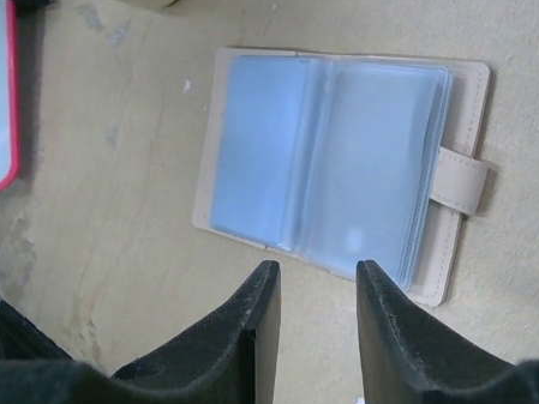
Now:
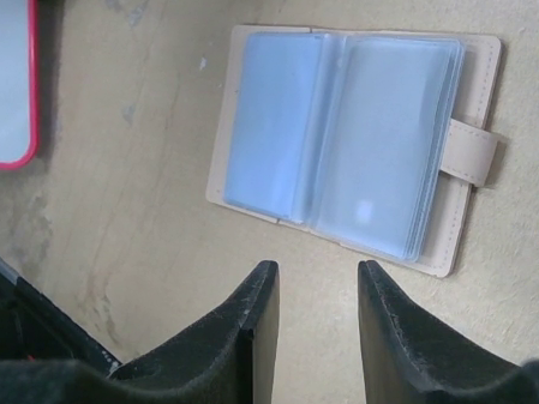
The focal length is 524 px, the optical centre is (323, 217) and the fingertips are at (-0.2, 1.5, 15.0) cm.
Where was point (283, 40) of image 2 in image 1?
[269, 63]
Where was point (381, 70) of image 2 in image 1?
[368, 96]
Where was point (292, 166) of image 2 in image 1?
[279, 192]
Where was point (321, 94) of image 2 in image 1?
[308, 119]
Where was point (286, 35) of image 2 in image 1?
[271, 58]
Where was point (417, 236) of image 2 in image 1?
[408, 265]
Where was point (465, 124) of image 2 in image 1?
[455, 152]
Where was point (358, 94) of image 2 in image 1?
[345, 120]
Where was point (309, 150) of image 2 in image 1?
[296, 177]
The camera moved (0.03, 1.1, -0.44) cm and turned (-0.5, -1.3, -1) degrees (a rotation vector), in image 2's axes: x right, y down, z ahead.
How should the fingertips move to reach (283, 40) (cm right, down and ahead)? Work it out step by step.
Same point in image 1: (269, 63)
Lens distortion: small
Corrected for the turn = (269, 63) rotated by (0.5, 1.3, 1) degrees = (284, 58)
Disparity in y = 58 - 40 = 18 px
Pixels from centre = 58 - 217 = -159 px
Depth = (focal length * move down - pixels from centre * move ahead) / disparity = (524 * 1.1 - (-159) * (-0.44)) / 18 = (576.4 - 69.96) / 18 = 506.44 / 18 = 28.1 cm
Right of the camera = (x - centre x) * depth / focal length = (283 - 323) * 28.1 / 524 = -2.1 cm
Down from the camera = (y - centre y) * depth / focal length = (40 - 217) * 28.1 / 524 = -9.5 cm
From the fingertips = (right, down, depth) - fingertips = (-2.1, -9.5, 28.1) - (-0.2, 1.5, 15.0) = (-1.9, -11.0, 13.1) cm
Is that point where the fingertips would close? no
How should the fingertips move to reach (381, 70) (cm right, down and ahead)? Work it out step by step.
Same point in image 1: (368, 96)
Lens distortion: small
Corrected for the turn = (368, 96) rotated by (0.5, 1.3, 1) degrees = (382, 92)
Disparity in y = 92 - 70 = 22 px
Pixels from centre = 92 - 217 = -125 px
Depth = (focal length * move down - pixels from centre * move ahead) / disparity = (524 * 1.1 - (-125) * (-0.44)) / 22 = (576.4 - 55) / 22 = 521.4 / 22 = 23.7 cm
Right of the camera = (x - centre x) * depth / focal length = (381 - 323) * 23.7 / 524 = 2.6 cm
Down from the camera = (y - centre y) * depth / focal length = (70 - 217) * 23.7 / 524 = -6.6 cm
From the fingertips = (right, down, depth) - fingertips = (2.6, -6.6, 23.7) - (-0.2, 1.5, 15.0) = (2.8, -8.1, 8.7) cm
Is that point where the fingertips would close? no
